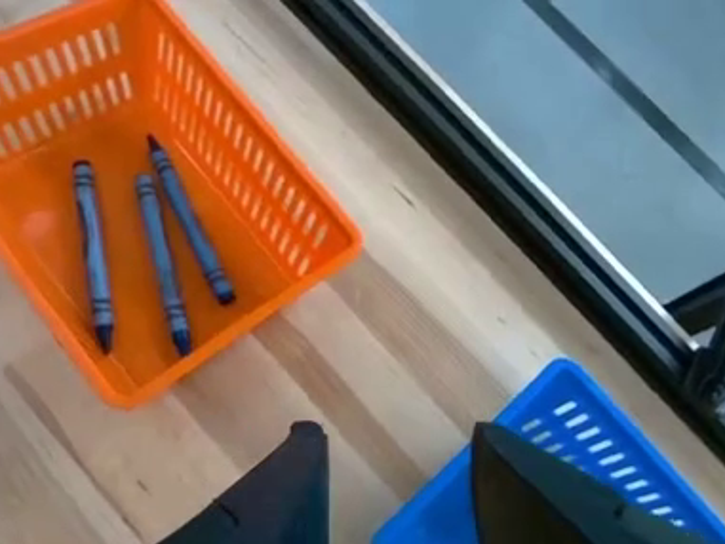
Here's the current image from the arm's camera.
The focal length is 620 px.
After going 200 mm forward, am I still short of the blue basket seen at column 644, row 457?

no

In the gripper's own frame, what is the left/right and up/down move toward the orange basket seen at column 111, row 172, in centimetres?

The gripper should go 12.3 cm to the left and 2.9 cm up.

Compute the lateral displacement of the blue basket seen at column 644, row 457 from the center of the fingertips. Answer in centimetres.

Maybe 10.6 cm to the right.

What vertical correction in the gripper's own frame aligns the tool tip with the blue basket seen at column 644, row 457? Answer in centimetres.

In gripper coordinates, the vertical correction needed to align with the blue basket seen at column 644, row 457 is 7.4 cm down.

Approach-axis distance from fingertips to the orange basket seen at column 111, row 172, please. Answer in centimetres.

Around 19.9 cm to go.

